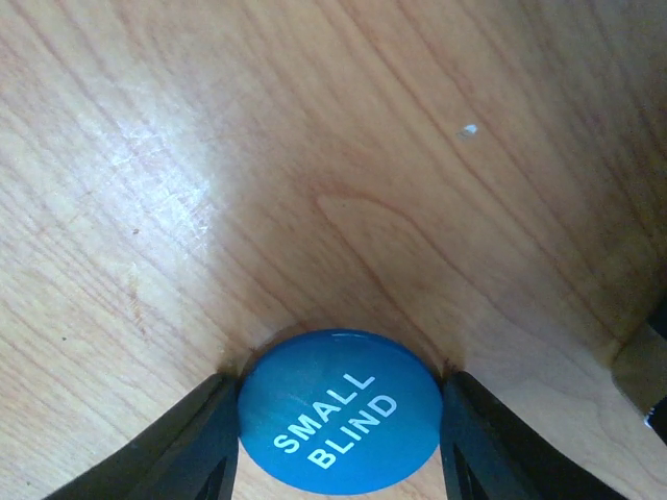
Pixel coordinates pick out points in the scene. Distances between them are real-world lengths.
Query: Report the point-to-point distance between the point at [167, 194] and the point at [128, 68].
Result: 2.2 cm
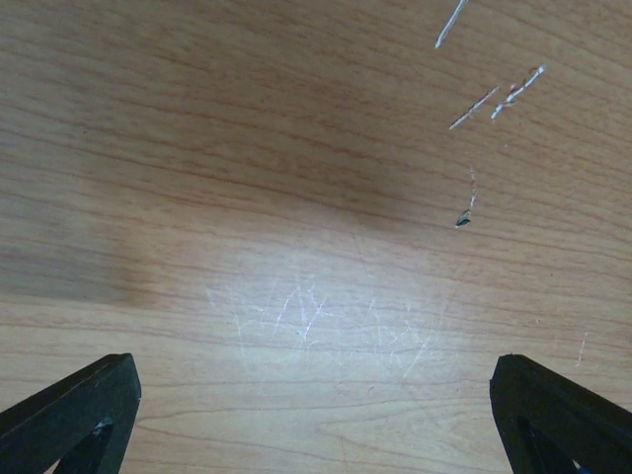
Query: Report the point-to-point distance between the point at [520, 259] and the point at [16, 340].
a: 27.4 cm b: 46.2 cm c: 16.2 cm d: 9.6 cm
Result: c: 16.2 cm
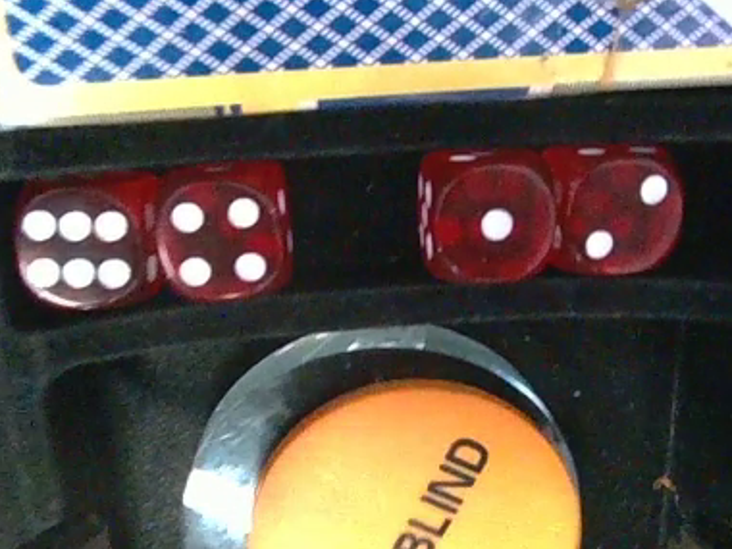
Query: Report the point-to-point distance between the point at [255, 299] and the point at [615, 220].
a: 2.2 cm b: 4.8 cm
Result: b: 4.8 cm
